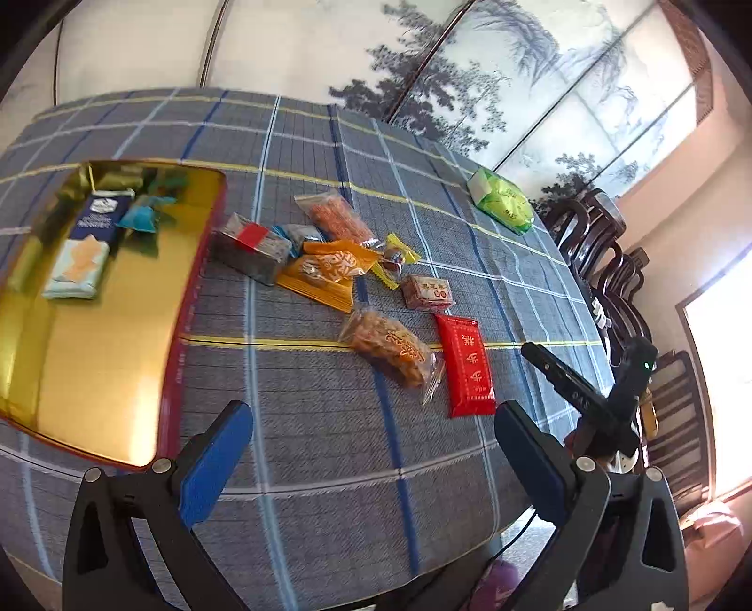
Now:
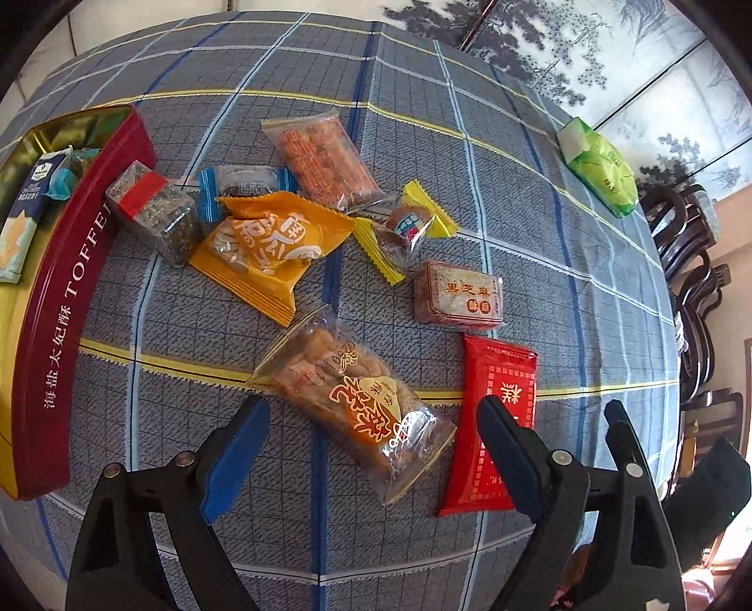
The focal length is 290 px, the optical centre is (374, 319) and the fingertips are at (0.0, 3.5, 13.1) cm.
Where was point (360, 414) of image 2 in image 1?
[401, 346]
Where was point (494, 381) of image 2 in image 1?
[458, 335]
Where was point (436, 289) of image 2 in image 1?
[418, 287]
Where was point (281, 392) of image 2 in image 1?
[354, 348]
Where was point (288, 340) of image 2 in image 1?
[352, 319]
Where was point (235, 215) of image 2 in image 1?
[311, 253]
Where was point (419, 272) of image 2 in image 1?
[405, 282]
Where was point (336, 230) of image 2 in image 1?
[367, 260]
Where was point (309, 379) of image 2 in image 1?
[373, 332]
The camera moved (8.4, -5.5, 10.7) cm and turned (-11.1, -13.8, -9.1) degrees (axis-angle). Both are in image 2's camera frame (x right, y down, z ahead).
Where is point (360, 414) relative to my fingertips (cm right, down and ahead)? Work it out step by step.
In image 1: (401, 346)
Lens distortion: small
Without the rotation = (401, 346) rotated by (11.1, 13.8, 9.1) degrees = (474, 299)
Disparity in y = 299 − 414 = -115 px
Pixels from centre = 299 − 319 = -20 px
Depth = (focal length × move down − pixels from centre × move ahead) ÷ disparity = (290 × (-5.5) − (-20) × 10.7) ÷ (-115) = (-1595 − (-214)) ÷ (-115) = -1381 ÷ (-115) = 12.0 cm
Right of the camera = (x − centre x) × depth ÷ focal length = (360 − 374) × 12.0 ÷ 290 = -0.6 cm
Down from the camera = (y − centre y) × depth ÷ focal length = (414 − 319) × 12.0 ÷ 290 = 3.9 cm
Offset = (right, down, depth) − fingertips = (-0.6, 3.9, 12.0) − (0.0, 3.5, 13.1) = (-0.6, 0.4, -1.1) cm
If I closed now, would that point be between the fingertips? yes
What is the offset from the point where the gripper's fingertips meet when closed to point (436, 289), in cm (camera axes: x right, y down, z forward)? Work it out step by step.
In image 1: (418, 287)
Lens distortion: small
Without the rotation = (418, 287) rotated by (11.1, 13.8, 9.1) degrees = (507, 238)
Disparity in x = 507 − 436 = 71 px
Pixels from centre = 507 − 374 = 133 px
Depth = (focal length × move right − pixels from centre × move ahead) ÷ disparity = (290 × 8.4 − 133 × 10.7) ÷ 71 = (2436 − 1423.1) ÷ 71 = 1012.9 ÷ 71 = 14.3 cm
Right of the camera = (x − centre x) × depth ÷ focal length = (436 − 374) × 14.3 ÷ 290 = 3.1 cm
Down from the camera = (y − centre y) × depth ÷ focal length = (289 − 319) × 14.3 ÷ 290 = -1.5 cm
Offset = (right, down, depth) − fingertips = (3.1, -1.5, 14.3) − (0.0, 3.5, 13.1) = (3.1, -5.0, 1.2) cm
If I closed now, would that point be between the fingertips? no
